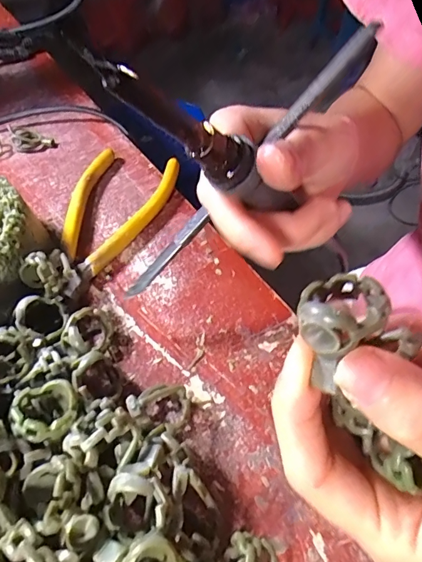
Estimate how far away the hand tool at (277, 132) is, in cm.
20.1
